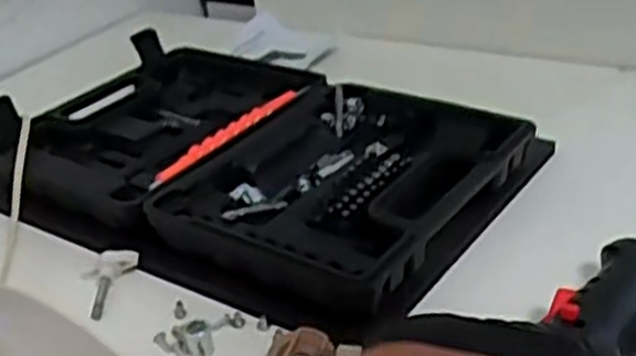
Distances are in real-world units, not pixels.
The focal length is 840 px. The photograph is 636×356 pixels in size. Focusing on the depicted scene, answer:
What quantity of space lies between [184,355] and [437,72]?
1.617 ft

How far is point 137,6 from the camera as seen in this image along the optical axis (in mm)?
940

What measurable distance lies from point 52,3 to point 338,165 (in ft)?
1.446

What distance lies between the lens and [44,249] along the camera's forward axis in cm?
55.5

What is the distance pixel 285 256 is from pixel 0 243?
22.9 centimetres

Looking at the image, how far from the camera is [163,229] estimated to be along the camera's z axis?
49.6 cm

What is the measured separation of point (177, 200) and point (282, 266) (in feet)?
0.325

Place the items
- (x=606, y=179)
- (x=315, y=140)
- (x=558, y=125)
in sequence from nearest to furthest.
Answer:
(x=315, y=140), (x=606, y=179), (x=558, y=125)

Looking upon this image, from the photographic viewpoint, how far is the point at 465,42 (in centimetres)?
77.0

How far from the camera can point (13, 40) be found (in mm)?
840

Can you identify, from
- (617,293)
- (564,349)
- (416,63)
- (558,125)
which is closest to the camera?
(564,349)

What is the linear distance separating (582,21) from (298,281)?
407 millimetres

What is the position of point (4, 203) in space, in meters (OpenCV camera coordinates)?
(-0.216, 0.018, 0.584)

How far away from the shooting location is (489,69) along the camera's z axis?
0.813m

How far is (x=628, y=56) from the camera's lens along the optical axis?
2.621 feet

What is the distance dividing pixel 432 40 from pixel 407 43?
28mm

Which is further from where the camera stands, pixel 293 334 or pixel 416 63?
pixel 416 63

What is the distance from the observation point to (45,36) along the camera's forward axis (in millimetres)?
867

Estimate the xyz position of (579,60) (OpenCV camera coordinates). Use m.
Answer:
(0.236, -0.107, 0.749)

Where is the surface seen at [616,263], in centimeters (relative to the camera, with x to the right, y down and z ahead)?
(15.4, 4.4, 42.7)

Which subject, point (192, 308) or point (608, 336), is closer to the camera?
point (608, 336)

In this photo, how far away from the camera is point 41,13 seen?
0.856 meters

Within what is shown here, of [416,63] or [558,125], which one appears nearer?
[416,63]
